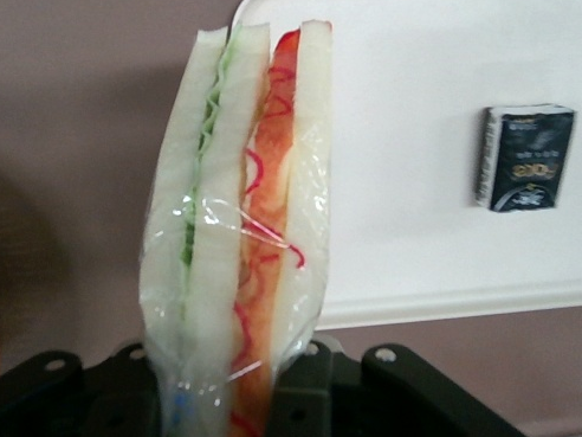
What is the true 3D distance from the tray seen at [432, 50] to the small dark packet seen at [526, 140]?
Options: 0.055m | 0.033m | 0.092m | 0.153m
0.092m
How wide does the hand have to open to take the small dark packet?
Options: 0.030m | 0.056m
0.056m
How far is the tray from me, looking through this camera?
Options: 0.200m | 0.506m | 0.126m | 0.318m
0.318m
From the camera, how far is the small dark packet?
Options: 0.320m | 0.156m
0.320m
